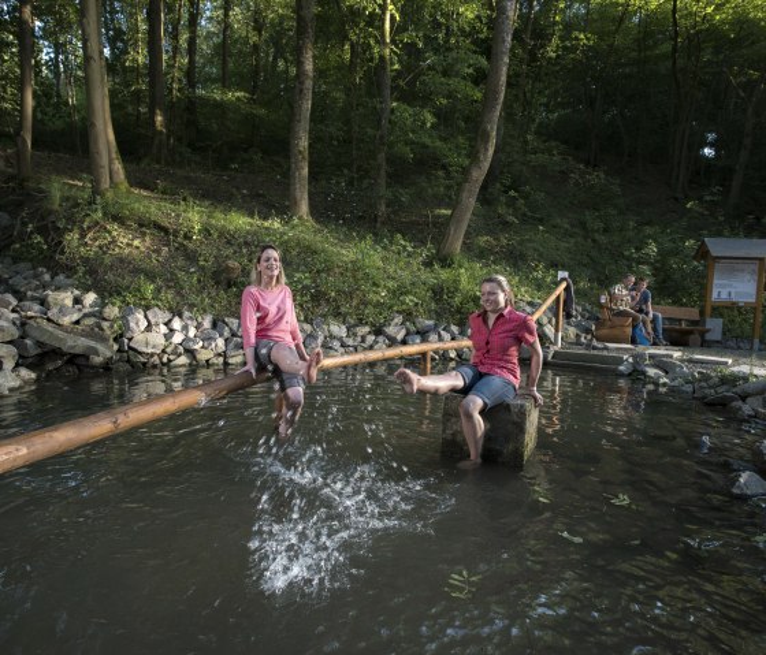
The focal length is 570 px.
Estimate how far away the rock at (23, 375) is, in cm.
880.5
